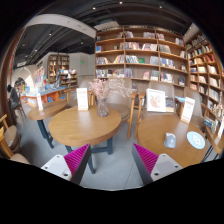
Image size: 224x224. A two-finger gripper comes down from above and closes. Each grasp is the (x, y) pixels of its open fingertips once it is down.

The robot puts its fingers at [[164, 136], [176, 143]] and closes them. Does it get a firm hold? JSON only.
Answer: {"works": true}

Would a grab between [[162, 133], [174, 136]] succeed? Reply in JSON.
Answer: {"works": false, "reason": "slips"}

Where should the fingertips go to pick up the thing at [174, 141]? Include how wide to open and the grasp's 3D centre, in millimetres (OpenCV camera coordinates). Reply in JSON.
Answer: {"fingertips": [[163, 139], [176, 141]], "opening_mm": 87, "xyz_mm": [314, 158, 379]}

